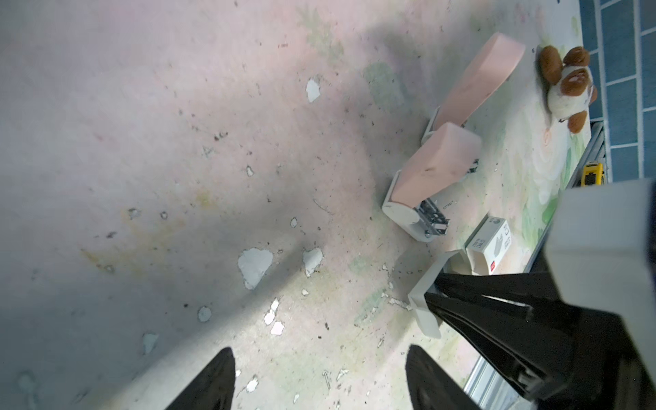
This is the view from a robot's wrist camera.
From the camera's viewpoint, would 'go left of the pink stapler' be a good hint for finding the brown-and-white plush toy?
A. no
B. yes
A. no
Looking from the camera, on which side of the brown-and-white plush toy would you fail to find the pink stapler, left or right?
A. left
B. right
B. right
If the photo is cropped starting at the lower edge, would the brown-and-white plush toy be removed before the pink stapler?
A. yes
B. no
B. no
